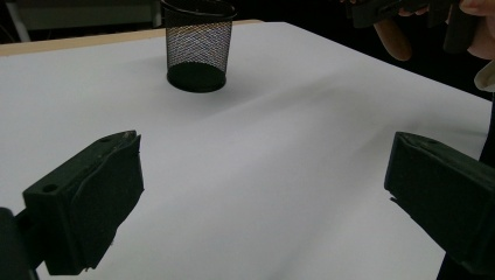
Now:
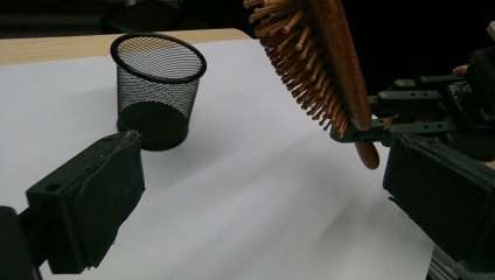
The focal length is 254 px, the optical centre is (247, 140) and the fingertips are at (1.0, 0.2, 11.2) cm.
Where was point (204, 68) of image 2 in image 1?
[236, 10]
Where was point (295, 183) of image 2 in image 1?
[323, 111]
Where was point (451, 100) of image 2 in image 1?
out of view
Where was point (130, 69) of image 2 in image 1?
[176, 9]
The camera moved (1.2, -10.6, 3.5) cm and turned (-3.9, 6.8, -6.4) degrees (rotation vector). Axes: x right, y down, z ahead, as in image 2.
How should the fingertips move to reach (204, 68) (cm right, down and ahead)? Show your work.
In image 1: (236, 10)
Lens distortion: small
Without the rotation = (236, 10) rotated by (3.9, -6.8, 6.4) degrees = (221, -16)
Disparity in y = -16 − 68 = -84 px
Pixels from centre = -16 − 140 = -156 px
Depth = (focal length × move down − pixels from centre × move ahead) ÷ disparity = (254 × (-10.6) − (-156) × 3.5) ÷ (-84) = (-2692.4 − (-546)) ÷ (-84) = -2146.4 ÷ (-84) = 25.6 cm
Right of the camera = (x − centre x) × depth ÷ focal length = (204 − 247) × 25.6 ÷ 254 = -4.3 cm
Down from the camera = (y − centre y) × depth ÷ focal length = (68 − 140) × 25.6 ÷ 254 = -7.3 cm
Offset = (right, down, depth) − fingertips = (-4.3, -7.3, 25.6) − (1.0, 0.2, 11.2) = (-5.3, -7.5, 14.4) cm
Between the fingers? no
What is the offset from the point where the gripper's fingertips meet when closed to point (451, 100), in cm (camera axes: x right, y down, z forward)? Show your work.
In image 1: out of view, so can't triangulate
Estimated depth ≈ 20.6 cm
Right of the camera ≈ 16.7 cm
Down from the camera ≈ -3.2 cm
Offset = (right, down, depth) − fingertips = (16.7, -3.2, 20.6) − (1.0, 0.2, 11.2) = (15.7, -3.4, 9.4) cm
Between the fingers? no
